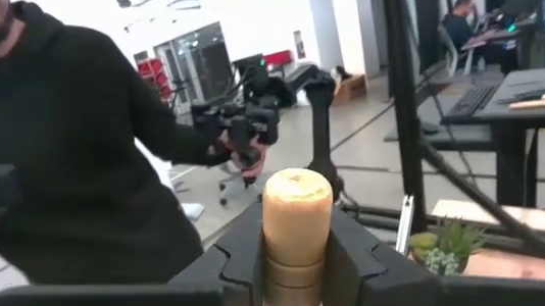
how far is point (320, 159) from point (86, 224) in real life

The distance is about 22.9 in.

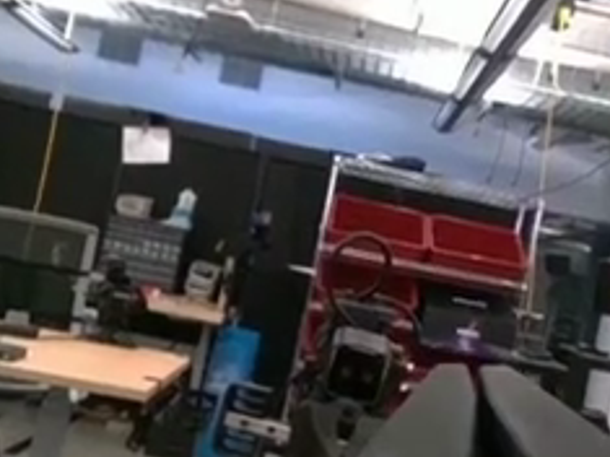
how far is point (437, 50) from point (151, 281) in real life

The distance is about 84.8 in.

